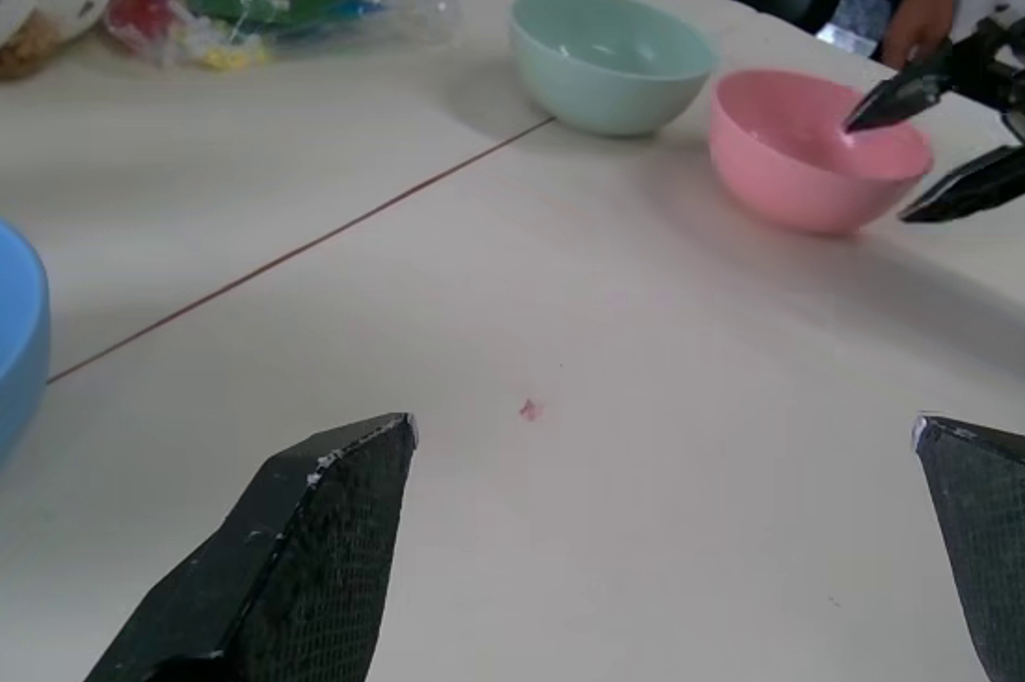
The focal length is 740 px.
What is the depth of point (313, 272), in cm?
30.3
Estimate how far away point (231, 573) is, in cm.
6.1
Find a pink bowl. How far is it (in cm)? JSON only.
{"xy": [821, 145], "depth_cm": 43.9}
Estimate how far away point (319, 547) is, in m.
0.07
